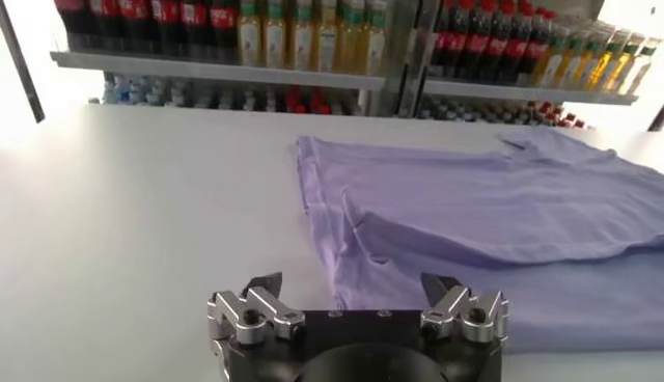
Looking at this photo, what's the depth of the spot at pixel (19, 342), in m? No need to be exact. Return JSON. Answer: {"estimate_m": 0.20}
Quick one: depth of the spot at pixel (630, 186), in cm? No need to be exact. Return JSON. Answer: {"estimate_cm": 47}
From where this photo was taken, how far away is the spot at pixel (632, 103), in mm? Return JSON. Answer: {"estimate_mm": 1259}
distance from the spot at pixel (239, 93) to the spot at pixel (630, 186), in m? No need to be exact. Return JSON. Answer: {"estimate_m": 1.09}
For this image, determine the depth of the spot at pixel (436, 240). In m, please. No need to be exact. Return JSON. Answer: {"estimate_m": 0.29}
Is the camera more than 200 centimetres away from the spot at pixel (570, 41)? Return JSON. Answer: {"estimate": false}
